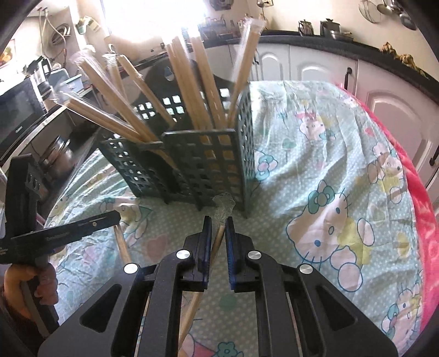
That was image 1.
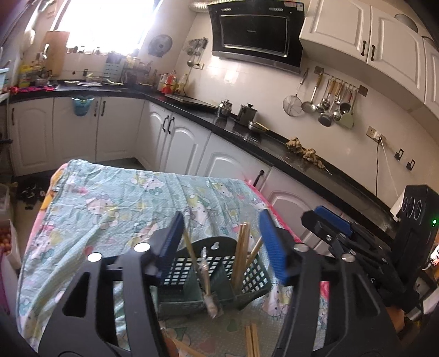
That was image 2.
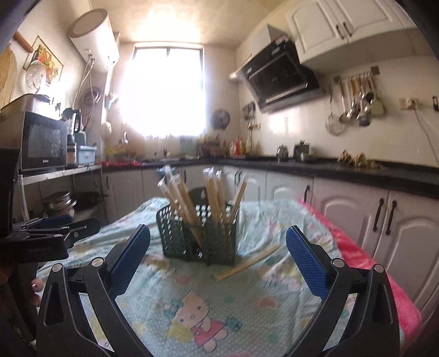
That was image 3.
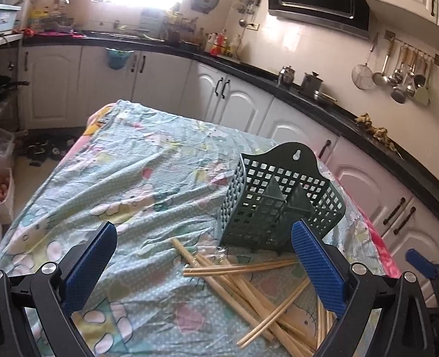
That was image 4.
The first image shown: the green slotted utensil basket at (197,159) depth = 141 millimetres.
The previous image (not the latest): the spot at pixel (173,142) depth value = 2157 millimetres.
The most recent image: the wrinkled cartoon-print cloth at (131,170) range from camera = 365 millimetres.
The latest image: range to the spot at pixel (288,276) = 297 millimetres.
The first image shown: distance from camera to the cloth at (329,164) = 200 millimetres.
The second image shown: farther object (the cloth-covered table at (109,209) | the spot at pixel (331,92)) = The spot at pixel (331,92).
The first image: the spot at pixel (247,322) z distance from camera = 106 millimetres.
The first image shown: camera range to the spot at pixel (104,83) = 111 millimetres.
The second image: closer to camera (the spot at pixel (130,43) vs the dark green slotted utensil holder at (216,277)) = The dark green slotted utensil holder at (216,277).
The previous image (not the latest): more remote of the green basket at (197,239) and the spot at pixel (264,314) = The green basket at (197,239).
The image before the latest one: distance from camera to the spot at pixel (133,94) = 1927 millimetres.
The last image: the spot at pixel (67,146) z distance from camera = 1153 millimetres.
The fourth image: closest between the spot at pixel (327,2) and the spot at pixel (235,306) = The spot at pixel (235,306).
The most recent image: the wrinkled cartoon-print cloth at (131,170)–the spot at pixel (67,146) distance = 1172 millimetres.
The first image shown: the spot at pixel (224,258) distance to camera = 153 millimetres.
